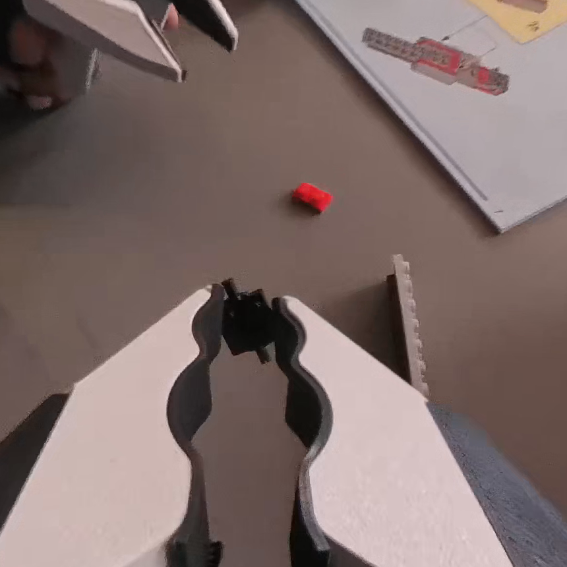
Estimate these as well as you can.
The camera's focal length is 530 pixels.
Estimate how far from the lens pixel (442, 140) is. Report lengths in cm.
24.4
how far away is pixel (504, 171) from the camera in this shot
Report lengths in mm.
230
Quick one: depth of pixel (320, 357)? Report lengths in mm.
107
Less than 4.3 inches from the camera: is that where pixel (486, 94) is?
no
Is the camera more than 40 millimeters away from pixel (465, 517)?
yes
